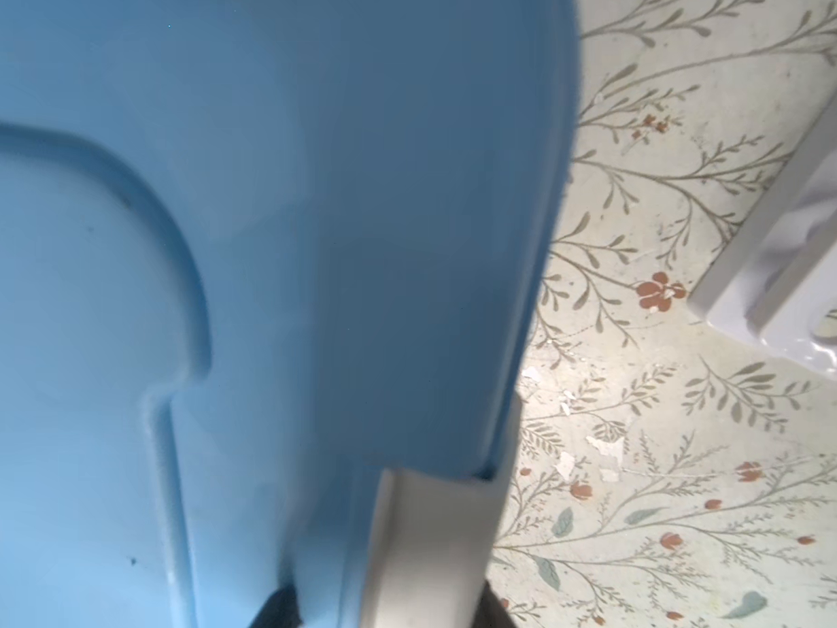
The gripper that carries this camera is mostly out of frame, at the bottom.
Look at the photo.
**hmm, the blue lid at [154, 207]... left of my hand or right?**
Left

